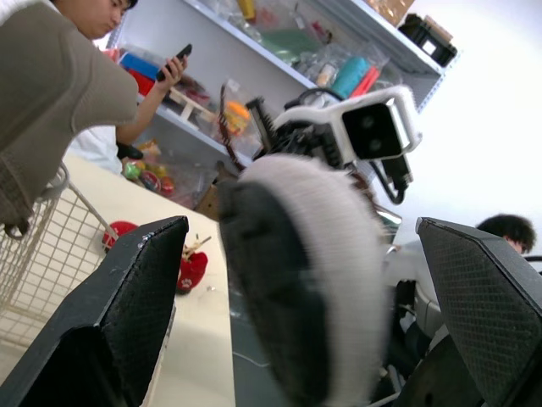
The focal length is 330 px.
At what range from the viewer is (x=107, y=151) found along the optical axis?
99.7cm

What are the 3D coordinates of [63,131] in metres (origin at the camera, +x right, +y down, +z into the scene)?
(-0.117, -0.040, 0.184)

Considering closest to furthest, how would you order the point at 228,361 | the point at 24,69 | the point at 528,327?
the point at 528,327 → the point at 24,69 → the point at 228,361

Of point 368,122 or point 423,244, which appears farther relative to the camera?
point 368,122

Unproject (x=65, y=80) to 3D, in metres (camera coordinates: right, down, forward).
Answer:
(-0.110, -0.064, 0.175)

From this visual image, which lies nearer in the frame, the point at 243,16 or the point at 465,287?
the point at 465,287

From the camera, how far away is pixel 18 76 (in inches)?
6.46

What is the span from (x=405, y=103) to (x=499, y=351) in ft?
0.617

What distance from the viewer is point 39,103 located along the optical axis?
0.171m

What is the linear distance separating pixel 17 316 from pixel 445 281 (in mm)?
405

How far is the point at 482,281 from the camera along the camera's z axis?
72 millimetres

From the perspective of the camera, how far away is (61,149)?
192 mm

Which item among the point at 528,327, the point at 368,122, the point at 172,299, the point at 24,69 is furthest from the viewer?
the point at 368,122

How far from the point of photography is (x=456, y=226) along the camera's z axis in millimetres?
88

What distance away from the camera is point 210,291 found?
0.572 m

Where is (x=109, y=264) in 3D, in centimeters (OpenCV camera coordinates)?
(-3.4, 1.3, 6.9)

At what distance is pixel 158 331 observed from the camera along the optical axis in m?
0.080

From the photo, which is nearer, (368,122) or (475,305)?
(475,305)

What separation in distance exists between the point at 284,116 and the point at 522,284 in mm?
214

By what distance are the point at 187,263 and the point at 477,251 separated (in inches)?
19.02

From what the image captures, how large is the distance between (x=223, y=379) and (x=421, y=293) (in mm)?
273

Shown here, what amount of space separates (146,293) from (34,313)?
0.363 meters

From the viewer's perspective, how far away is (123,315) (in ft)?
0.207
